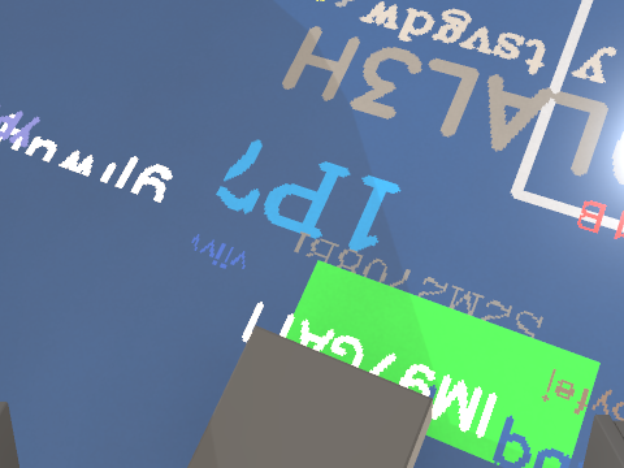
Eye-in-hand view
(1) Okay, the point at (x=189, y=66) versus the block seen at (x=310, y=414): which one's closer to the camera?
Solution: The block seen at (x=310, y=414), by the look of it.
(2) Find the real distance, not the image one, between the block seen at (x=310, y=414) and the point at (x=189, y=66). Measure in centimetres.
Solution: They're about 9.1 centimetres apart.
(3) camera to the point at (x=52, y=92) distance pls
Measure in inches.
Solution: Depth: 6.8 inches.
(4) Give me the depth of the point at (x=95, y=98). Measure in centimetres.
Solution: Estimated at 17.0 centimetres.
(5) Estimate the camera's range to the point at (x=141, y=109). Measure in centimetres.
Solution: Estimated at 16.7 centimetres.
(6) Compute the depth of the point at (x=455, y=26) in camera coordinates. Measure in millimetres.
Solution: Its depth is about 164 millimetres.
